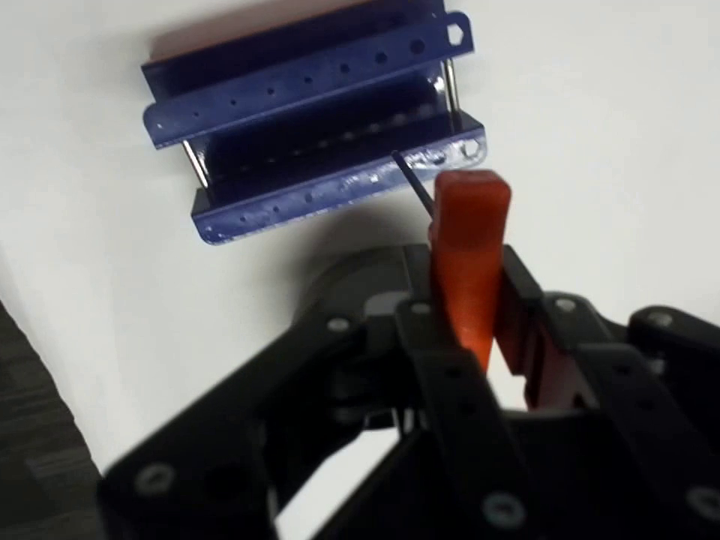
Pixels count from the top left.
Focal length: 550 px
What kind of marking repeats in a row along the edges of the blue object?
holes
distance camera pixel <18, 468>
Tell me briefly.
About 1.736 meters.
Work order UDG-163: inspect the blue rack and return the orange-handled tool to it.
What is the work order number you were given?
The work order number is UDG-163.
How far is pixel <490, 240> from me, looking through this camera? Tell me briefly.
I'd estimate 0.141 meters.
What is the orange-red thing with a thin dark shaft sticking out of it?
a tool handle
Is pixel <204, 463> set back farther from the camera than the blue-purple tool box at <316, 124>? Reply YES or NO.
NO.
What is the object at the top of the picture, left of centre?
It is a rack that looks like a tool holder.
